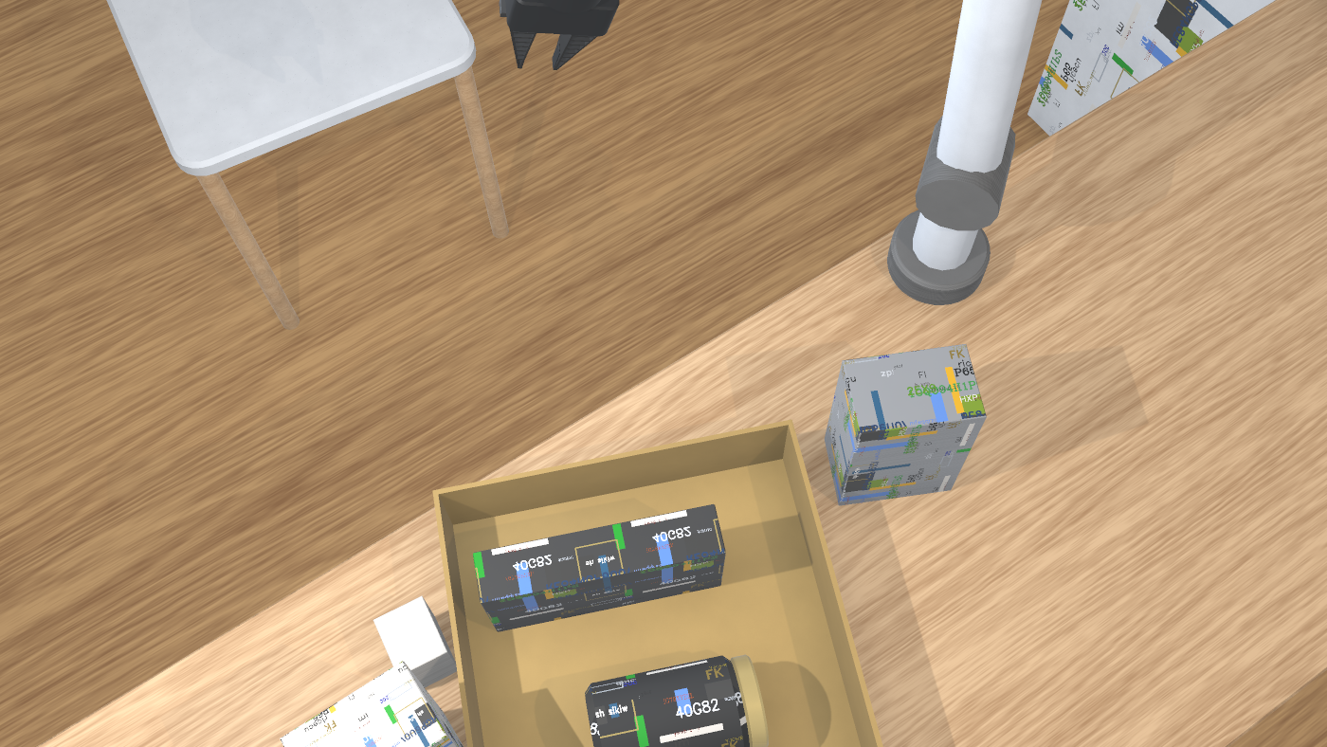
the box at (902,424) range from camera	98 cm
depth to pixel (874,227)	220 cm
the block at (416,641) depth from viewpoint	101 cm
measured depth of the jar at (681,706)	96 cm
